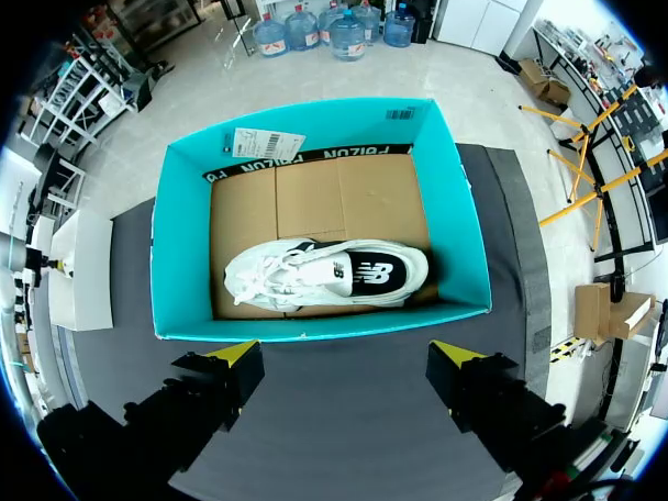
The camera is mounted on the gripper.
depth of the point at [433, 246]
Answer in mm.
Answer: 351
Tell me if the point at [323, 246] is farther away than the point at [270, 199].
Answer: No.
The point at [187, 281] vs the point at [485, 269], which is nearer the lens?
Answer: point at [485, 269]
